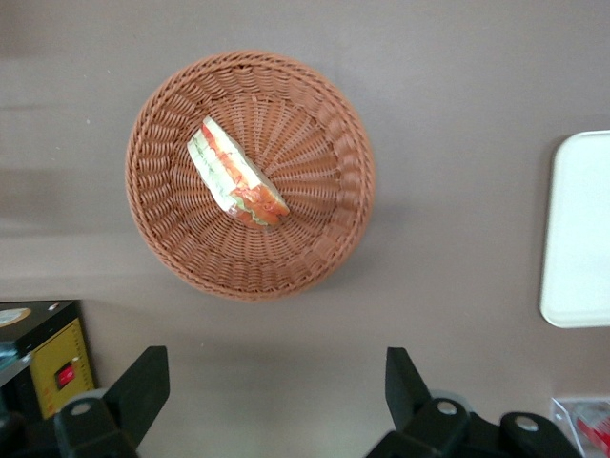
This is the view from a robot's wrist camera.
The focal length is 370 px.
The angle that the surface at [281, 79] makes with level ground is 59 degrees.
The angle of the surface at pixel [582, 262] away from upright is 90 degrees.
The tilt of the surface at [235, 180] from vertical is 37 degrees.
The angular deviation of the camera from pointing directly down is 14 degrees.
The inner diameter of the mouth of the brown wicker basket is 273 millimeters.
